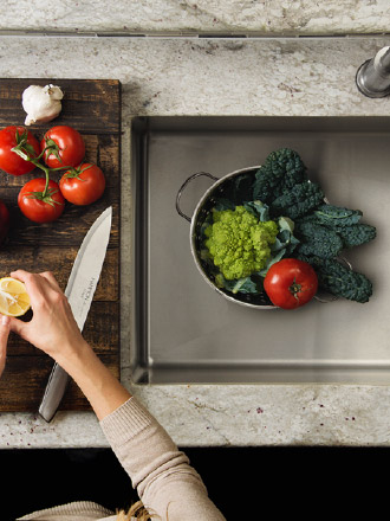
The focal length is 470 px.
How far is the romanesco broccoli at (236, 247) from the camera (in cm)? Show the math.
Edges: (239, 205), (239, 280)
Real span ≈ 14.4 cm
Span in pixels = 280 − 205 = 75 px
Distance from the camera = focal length × real span / span in pixels = 470 × 14.4 / 75 = 90.2 cm
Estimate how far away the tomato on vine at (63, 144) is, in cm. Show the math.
Edges: (40, 146), (85, 146)
Real span ≈ 7.7 cm
Span in pixels = 85 − 40 = 45 px
Distance from the camera = focal length × real span / span in pixels = 470 × 7.7 / 45 = 80.4 cm
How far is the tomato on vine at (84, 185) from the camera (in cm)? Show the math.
Edges: (58, 184), (106, 184)
Real span ≈ 8.3 cm
Span in pixels = 106 − 58 = 48 px
Distance from the camera = focal length × real span / span in pixels = 470 × 8.3 / 48 = 81.3 cm
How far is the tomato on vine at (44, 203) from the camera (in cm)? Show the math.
Edges: (17, 201), (65, 201)
Real span ≈ 8.4 cm
Span in pixels = 65 − 17 = 48 px
Distance from the camera = focal length × real span / span in pixels = 470 × 8.4 / 48 = 82.2 cm
